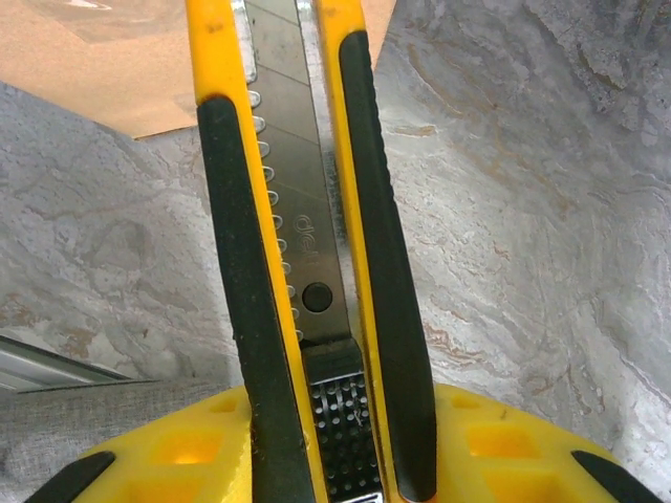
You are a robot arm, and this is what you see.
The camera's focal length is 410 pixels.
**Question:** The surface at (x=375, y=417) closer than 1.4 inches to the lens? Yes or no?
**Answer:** No

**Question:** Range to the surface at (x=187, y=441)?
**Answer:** Approx. 2.7 inches

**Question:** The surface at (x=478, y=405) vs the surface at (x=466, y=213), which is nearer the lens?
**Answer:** The surface at (x=478, y=405)

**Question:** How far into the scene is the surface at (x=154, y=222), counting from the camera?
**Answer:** Approx. 9.2 inches

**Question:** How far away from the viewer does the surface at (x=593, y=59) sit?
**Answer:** Approx. 9.7 inches

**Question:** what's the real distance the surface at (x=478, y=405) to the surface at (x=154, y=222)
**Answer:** Approx. 8.2 inches

